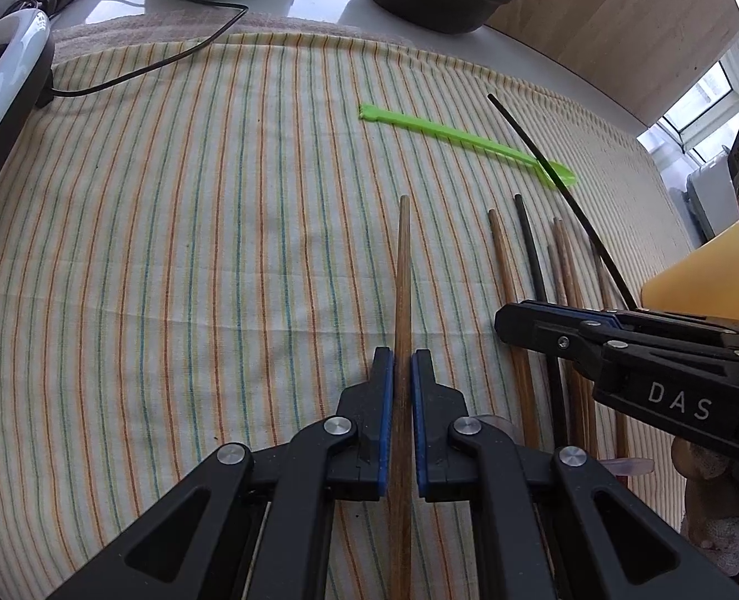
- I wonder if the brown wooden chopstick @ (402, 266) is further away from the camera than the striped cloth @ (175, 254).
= Yep
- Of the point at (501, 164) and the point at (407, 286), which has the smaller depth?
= point at (407, 286)
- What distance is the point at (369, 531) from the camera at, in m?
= 0.107
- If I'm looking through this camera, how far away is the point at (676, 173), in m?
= 0.486
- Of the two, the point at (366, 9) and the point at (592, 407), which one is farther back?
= point at (366, 9)
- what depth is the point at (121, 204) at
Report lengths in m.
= 0.113
